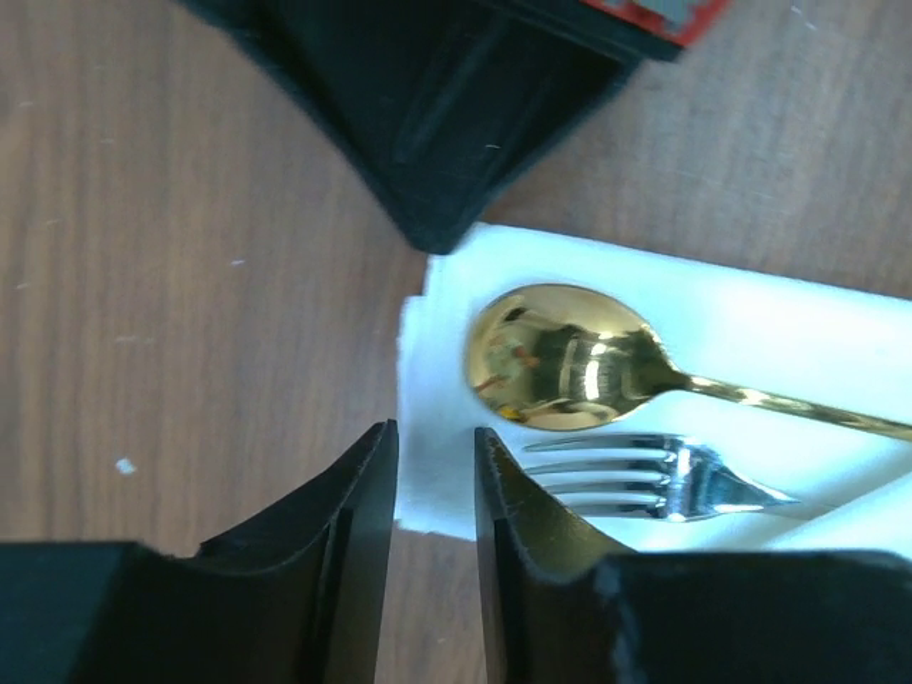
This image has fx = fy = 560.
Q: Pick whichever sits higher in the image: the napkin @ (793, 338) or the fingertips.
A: The napkin @ (793, 338)
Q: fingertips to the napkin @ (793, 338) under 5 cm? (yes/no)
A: No
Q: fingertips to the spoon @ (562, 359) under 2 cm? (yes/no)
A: No
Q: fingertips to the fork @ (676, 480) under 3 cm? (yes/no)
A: No
